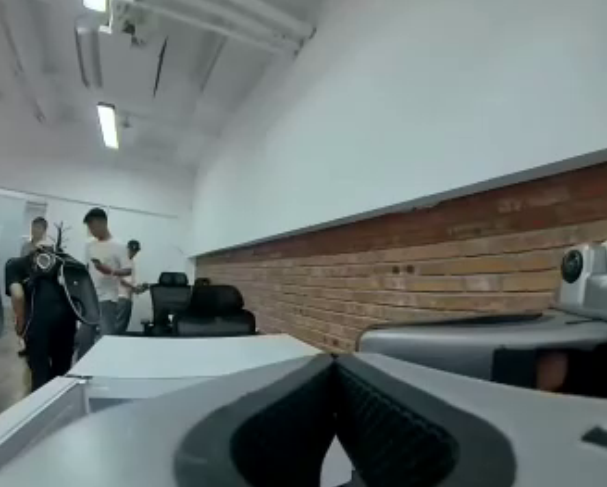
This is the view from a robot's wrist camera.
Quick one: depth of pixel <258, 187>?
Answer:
about 214.6 cm
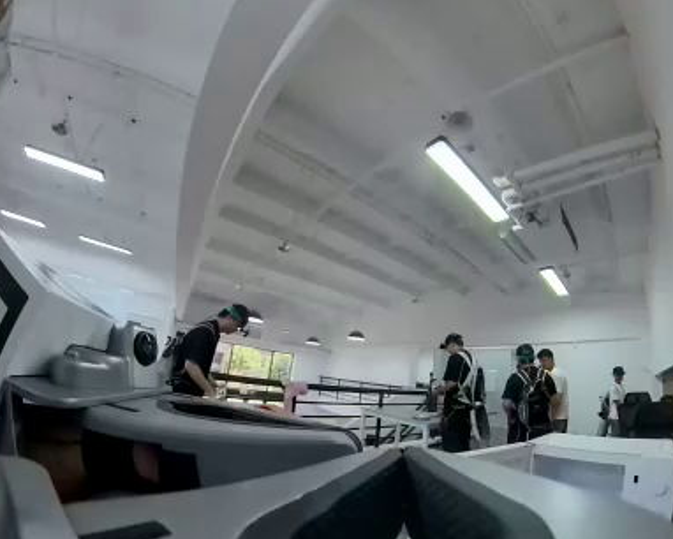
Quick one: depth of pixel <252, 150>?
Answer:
about 324.2 cm
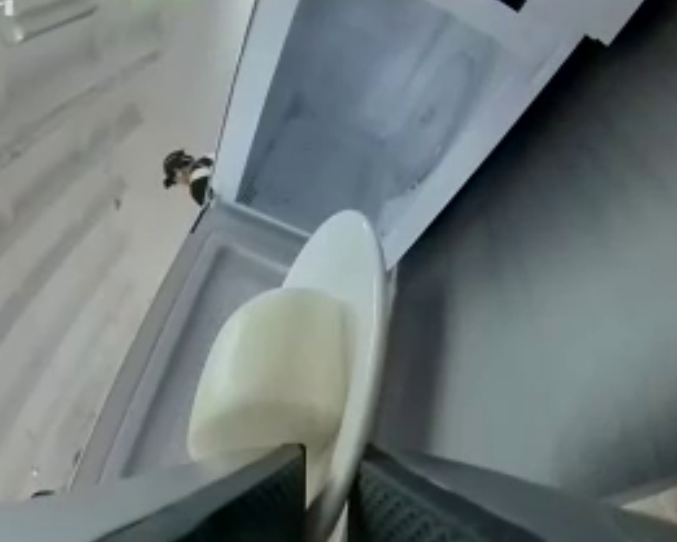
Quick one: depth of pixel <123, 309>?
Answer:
about 576.3 cm
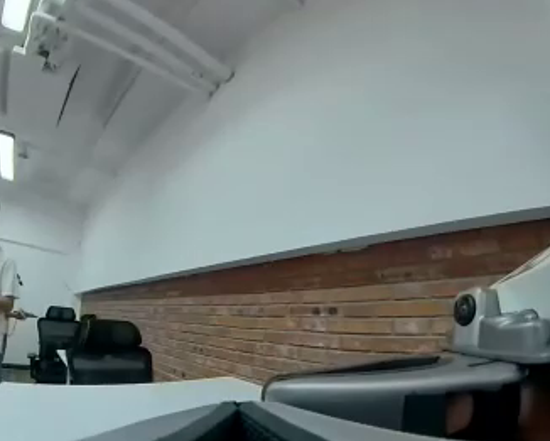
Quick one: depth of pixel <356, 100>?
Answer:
about 103.7 cm
